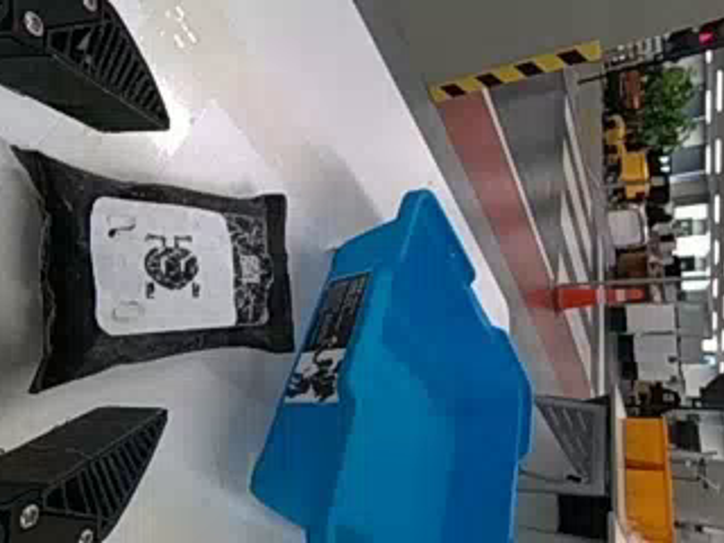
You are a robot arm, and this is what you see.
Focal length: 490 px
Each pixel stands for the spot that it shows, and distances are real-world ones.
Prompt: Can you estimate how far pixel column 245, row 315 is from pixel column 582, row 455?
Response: About 2.43 metres

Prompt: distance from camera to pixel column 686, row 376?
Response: About 8.65 metres

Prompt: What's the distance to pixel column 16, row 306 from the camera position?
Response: About 0.18 metres

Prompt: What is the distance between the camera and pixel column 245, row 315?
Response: About 0.24 metres

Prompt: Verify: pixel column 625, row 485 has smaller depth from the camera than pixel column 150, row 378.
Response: No

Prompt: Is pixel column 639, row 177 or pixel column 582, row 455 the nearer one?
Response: Pixel column 582, row 455

